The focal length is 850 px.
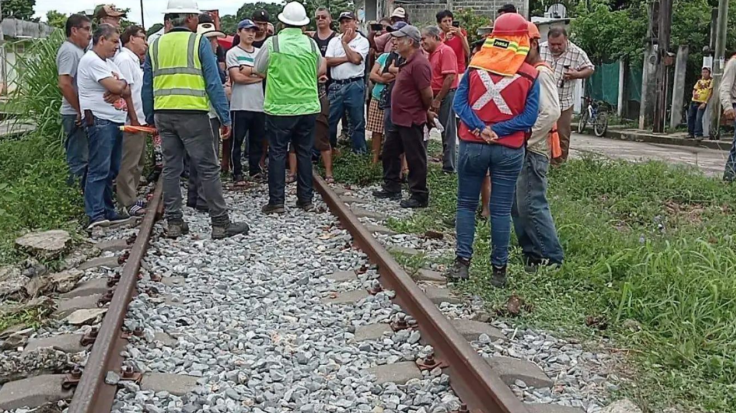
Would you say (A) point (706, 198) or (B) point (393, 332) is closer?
(B) point (393, 332)

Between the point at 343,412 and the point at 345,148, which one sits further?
the point at 345,148

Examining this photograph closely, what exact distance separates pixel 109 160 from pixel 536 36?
4.02 metres

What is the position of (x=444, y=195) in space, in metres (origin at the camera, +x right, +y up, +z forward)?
(0.82, 0.12, 9.18)

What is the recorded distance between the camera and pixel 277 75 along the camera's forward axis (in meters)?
8.39

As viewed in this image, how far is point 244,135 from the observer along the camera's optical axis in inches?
411

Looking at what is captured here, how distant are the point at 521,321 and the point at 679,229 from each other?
293 cm

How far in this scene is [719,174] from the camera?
11.8m

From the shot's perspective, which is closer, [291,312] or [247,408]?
[247,408]

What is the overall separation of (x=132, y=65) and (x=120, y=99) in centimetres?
51

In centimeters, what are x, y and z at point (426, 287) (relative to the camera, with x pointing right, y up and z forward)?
(39, -55, 583)

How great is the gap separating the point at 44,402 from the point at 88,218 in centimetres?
461

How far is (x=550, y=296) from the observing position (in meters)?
5.68

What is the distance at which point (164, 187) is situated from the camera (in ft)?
25.1

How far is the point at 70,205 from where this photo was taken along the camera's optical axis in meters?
8.64

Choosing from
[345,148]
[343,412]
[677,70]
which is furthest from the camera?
[677,70]

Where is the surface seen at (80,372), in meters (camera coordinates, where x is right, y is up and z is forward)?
(-1.40, -0.81, 4.13)

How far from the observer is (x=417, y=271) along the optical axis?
613 cm

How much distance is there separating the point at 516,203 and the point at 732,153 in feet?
16.2

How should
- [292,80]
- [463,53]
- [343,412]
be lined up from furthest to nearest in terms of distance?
[463,53] → [292,80] → [343,412]

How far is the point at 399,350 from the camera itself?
4.80 m

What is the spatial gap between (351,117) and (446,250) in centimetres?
468

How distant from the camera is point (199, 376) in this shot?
4416mm
